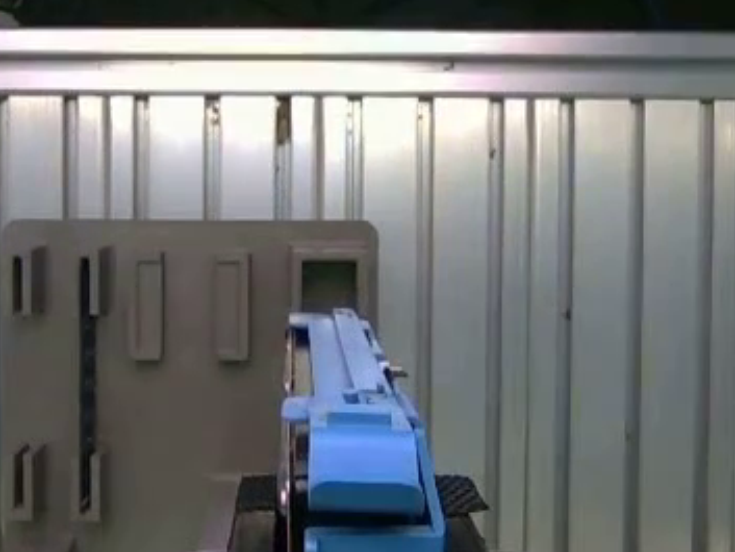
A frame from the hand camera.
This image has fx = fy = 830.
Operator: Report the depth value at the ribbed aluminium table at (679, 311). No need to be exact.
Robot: 49 cm
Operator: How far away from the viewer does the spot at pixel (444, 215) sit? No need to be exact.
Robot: 47 cm
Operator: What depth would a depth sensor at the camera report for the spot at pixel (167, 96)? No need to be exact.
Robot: 45 cm
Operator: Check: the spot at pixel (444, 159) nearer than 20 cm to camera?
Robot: No
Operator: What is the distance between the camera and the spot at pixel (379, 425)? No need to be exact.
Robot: 15 cm
